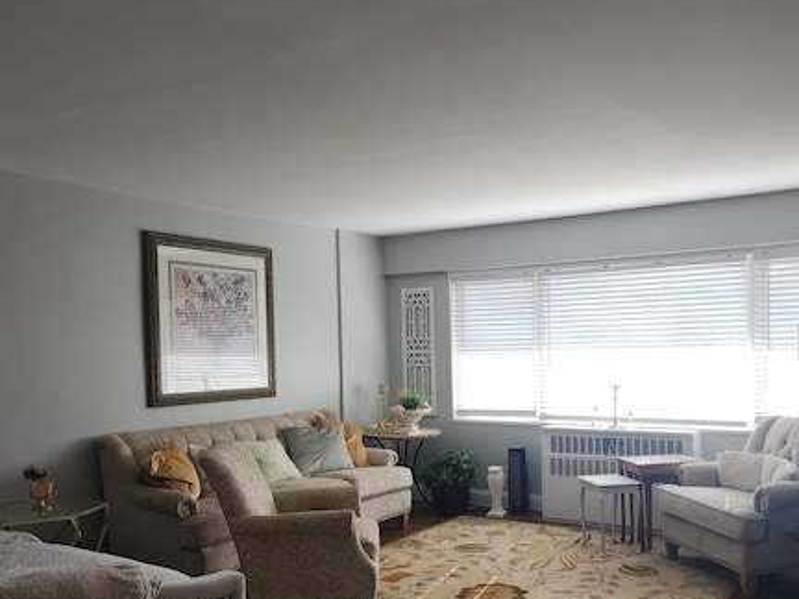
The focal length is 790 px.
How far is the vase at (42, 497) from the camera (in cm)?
441.8
